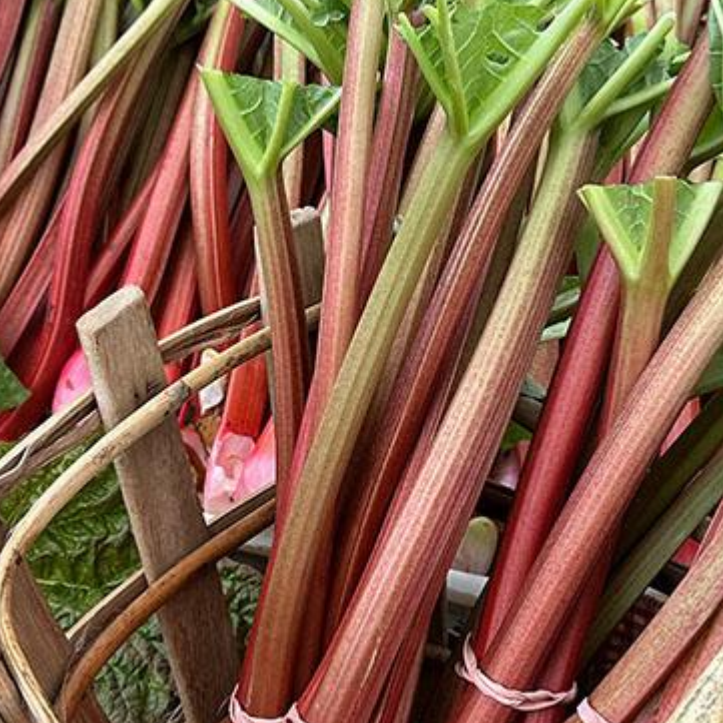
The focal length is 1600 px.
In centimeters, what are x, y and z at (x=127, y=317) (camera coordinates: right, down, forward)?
(-14, -3, 96)

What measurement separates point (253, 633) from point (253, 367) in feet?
0.92

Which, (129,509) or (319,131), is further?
(319,131)

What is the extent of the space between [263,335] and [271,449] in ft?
0.54

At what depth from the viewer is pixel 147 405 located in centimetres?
98

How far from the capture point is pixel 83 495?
3.71 ft

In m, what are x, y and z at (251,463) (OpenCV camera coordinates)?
(-0.08, 0.08, 1.19)

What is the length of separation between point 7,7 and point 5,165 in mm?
143

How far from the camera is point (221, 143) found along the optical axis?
1.31 meters

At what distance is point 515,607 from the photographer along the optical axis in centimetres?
92

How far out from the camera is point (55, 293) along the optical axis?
4.37 ft

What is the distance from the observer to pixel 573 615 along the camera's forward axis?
923mm

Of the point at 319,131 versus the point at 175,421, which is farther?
the point at 319,131

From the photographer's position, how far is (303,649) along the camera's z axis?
95 centimetres

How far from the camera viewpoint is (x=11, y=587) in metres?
0.90

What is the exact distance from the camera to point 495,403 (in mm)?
903

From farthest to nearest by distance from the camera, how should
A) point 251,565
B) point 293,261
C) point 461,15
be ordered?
1. point 251,565
2. point 293,261
3. point 461,15

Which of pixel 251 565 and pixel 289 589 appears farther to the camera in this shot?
pixel 251 565

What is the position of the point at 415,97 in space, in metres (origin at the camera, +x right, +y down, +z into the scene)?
(0.03, -0.15, 0.93)

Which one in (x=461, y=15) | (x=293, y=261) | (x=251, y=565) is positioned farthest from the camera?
(x=251, y=565)

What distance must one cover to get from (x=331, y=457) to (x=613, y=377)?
17cm

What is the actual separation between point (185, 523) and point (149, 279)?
0.34m

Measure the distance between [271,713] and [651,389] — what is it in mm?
300
